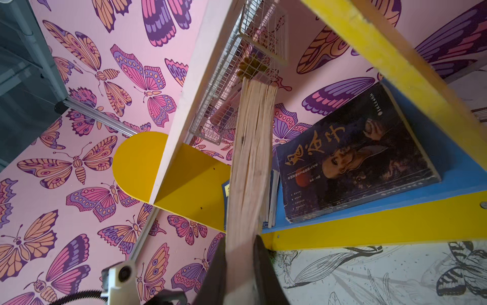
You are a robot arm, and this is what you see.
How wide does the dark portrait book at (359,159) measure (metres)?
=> 0.149 metres
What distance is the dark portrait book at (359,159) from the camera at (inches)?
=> 9.2 inches
